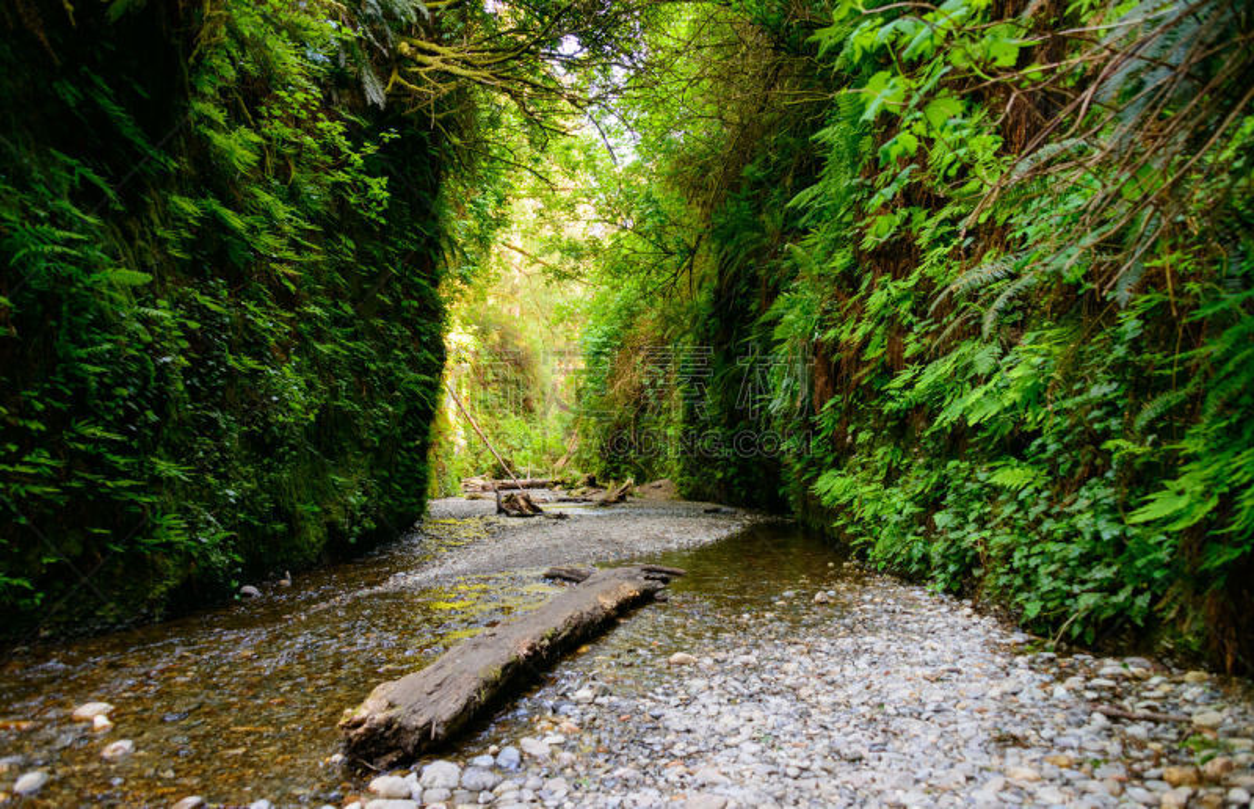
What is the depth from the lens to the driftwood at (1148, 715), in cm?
214.2
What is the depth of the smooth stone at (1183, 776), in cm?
176.3
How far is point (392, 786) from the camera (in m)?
2.03
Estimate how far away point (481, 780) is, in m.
2.11
